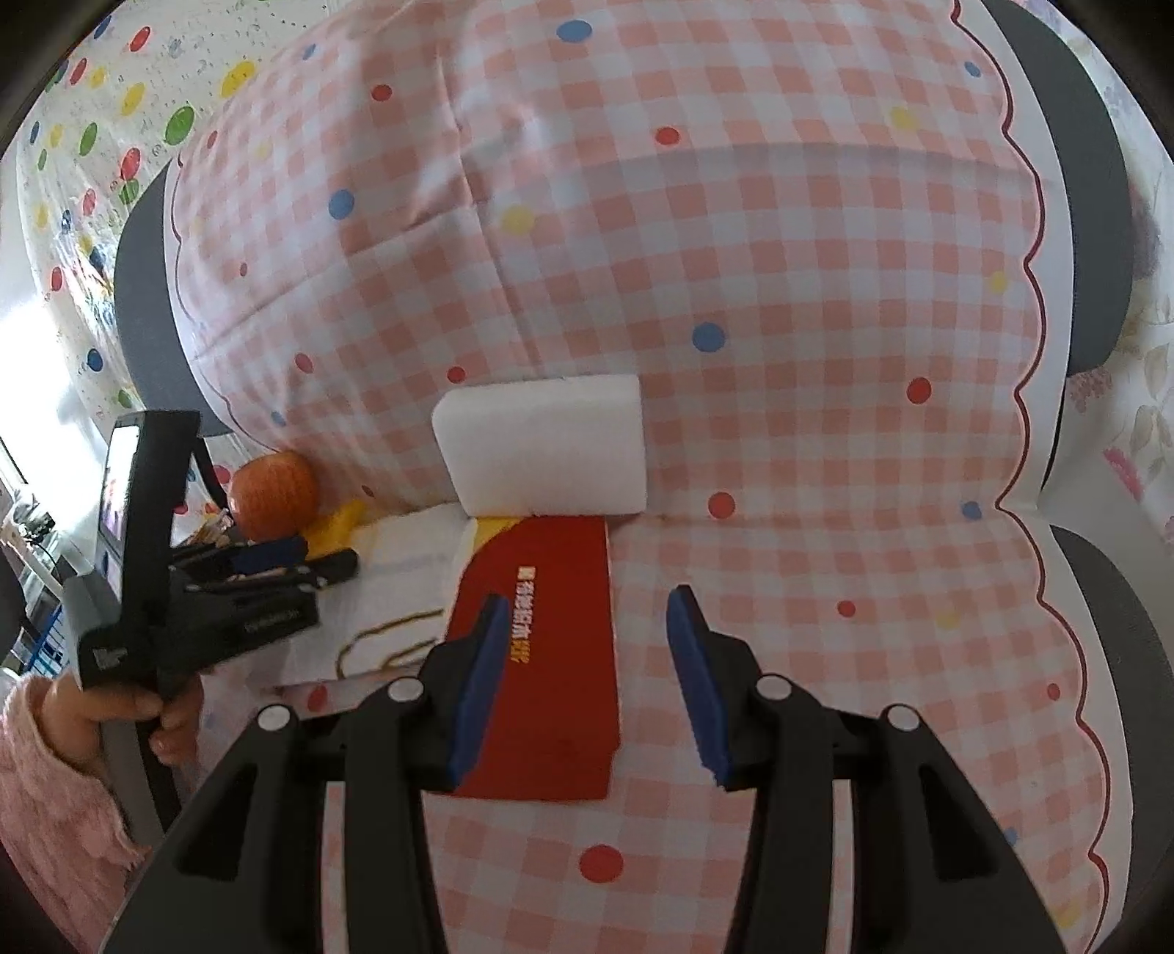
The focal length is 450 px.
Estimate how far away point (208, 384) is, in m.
0.258
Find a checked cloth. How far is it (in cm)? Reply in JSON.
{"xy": [771, 294], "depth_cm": 17.2}
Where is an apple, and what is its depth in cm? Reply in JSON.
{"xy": [274, 494], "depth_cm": 27.8}
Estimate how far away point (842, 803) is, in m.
0.117
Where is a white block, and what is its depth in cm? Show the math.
Location: (544, 448)
Endpoints: (534, 380), (544, 515)
Size in pixels = sqrt((544 - 534)^2 + (515 - 380)^2) = 135 px
Real size: about 7.1 cm
Depth = focal length * real size / size in pixels = 450 * 7.1 / 135 = 23.7 cm
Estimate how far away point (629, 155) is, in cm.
14.5
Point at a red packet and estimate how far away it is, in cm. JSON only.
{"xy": [551, 661], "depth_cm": 17.6}
